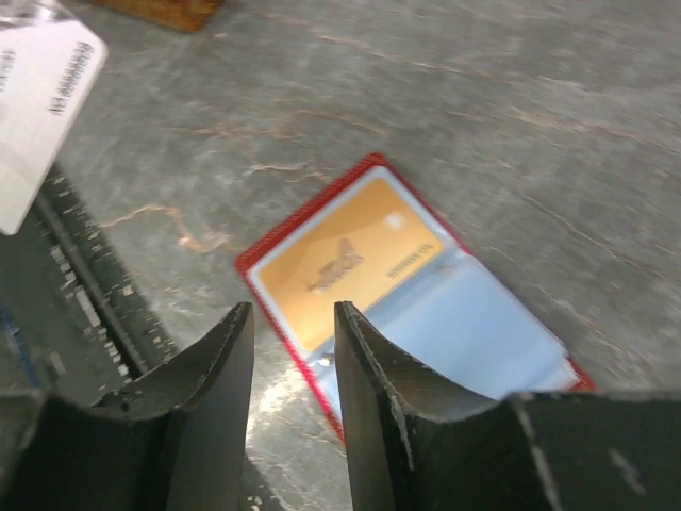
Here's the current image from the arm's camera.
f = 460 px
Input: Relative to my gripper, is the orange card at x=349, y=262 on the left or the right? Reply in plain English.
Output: To grasp the orange card at x=349, y=262, the jaws have to slide right.
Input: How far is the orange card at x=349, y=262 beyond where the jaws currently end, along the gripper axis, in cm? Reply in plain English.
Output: Along the gripper's pointing direction, the orange card at x=349, y=262 lies ahead of the fingertips by 6.6 cm.
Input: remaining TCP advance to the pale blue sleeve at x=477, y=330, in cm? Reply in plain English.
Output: Looking down the gripper's axis, the fingertips are behind the pale blue sleeve at x=477, y=330 by 2.3 cm.
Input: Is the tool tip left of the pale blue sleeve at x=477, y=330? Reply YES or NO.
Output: YES
